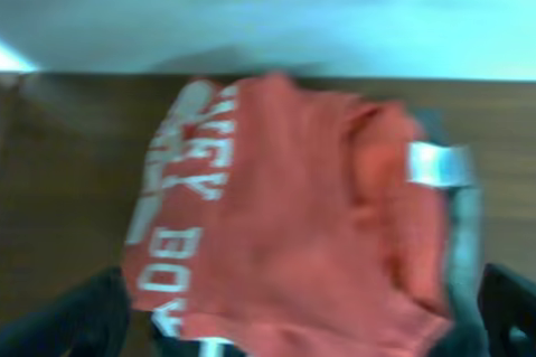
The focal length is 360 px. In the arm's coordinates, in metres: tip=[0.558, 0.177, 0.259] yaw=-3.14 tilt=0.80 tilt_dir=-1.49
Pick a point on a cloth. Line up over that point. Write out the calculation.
Cloth: at (284, 250)
Spot straight below the gripper: (322, 285)
Error right in the picture ≈ -0.025 m
Error up in the picture ≈ 0.022 m
Picture right, in the arm's axes = (cos(yaw), sin(yaw)) = (cos(-3.14), sin(-3.14)) = (-1.000, -0.002)
Picture up, in the arm's axes = (-sin(yaw), cos(yaw)) = (0.002, -1.000)
Move = error right × picture right + error up × picture up = -0.025 × (-1.000, -0.002) + 0.022 × (0.002, -1.000) = (0.025, -0.022) m
New position = tip + move = (0.558, 0.177) + (0.025, -0.022) = (0.583, 0.155) m
Length of the move = √(0.025² + (-0.022)²) = 0.033 m
Lined up already (within 0.02 m)? 0.033 ≥ 0.02, so no
